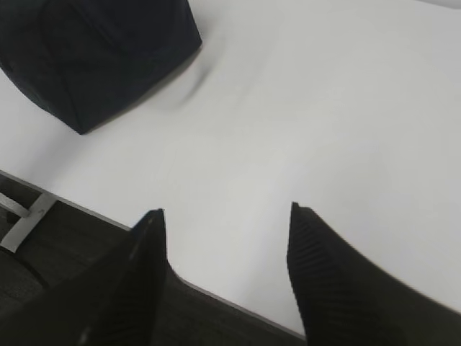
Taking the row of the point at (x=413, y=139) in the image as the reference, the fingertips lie below it.
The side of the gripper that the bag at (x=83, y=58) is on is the left.
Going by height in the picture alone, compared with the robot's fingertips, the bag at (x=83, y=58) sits higher.
